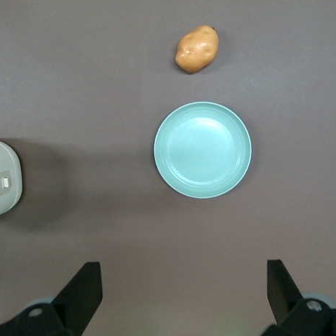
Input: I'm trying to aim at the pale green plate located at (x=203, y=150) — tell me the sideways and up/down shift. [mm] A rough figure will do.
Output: That's 4 mm right and 22 mm up.
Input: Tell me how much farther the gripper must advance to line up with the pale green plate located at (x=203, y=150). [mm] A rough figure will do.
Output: It's 434 mm.
